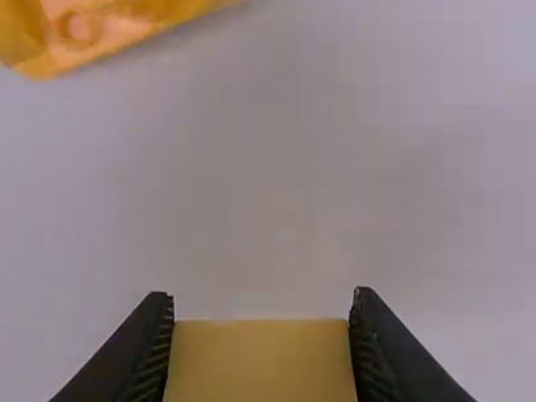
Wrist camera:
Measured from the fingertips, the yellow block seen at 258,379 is 1.3 centimetres away.
